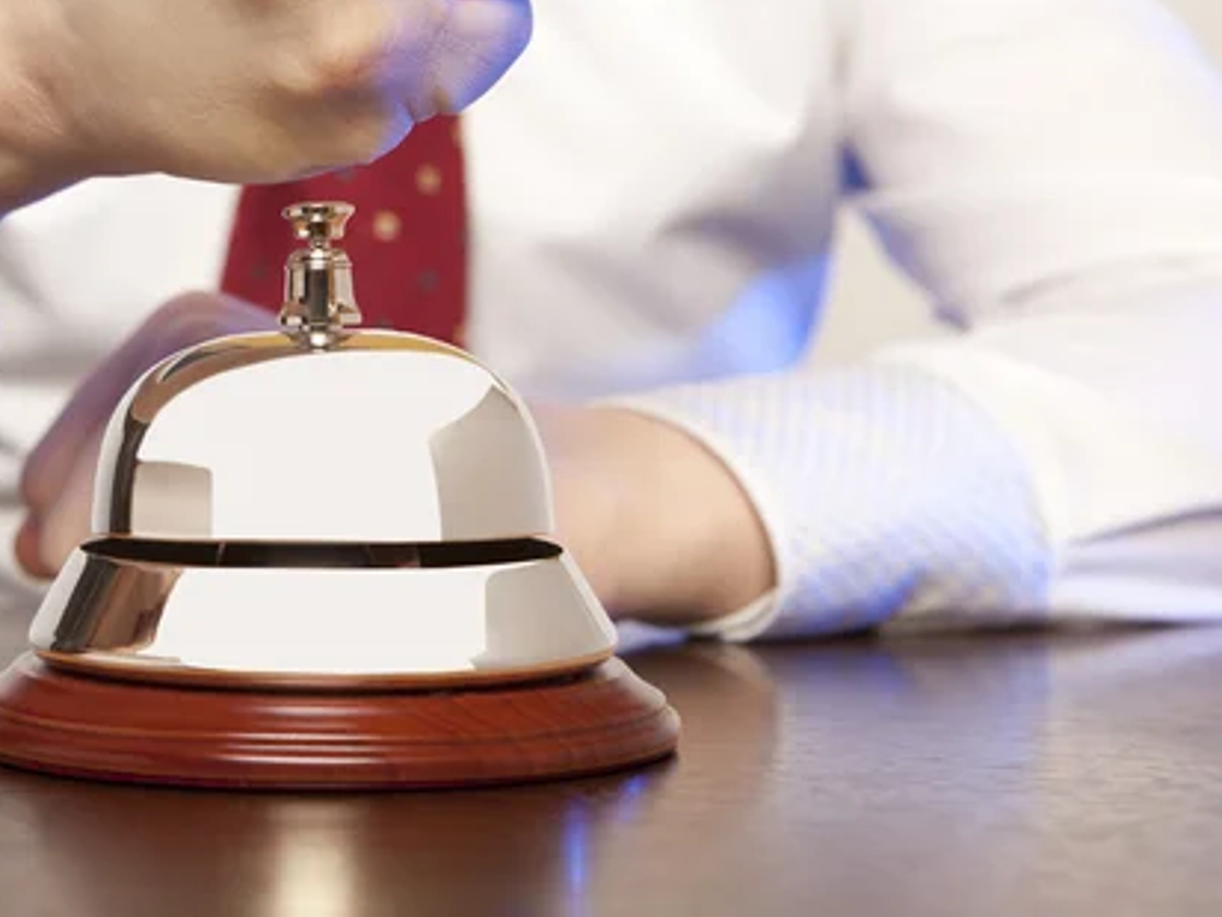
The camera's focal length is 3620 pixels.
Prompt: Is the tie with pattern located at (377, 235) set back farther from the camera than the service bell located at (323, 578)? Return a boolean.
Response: true

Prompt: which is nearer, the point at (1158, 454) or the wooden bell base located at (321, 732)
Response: the wooden bell base located at (321, 732)

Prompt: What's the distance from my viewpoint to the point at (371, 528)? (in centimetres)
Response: ~49.3 centimetres

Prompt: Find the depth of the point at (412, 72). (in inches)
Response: ~20.5 inches

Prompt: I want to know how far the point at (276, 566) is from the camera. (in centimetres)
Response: ~49.2 centimetres

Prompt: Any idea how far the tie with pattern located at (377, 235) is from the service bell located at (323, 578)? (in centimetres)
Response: ~41.2 centimetres

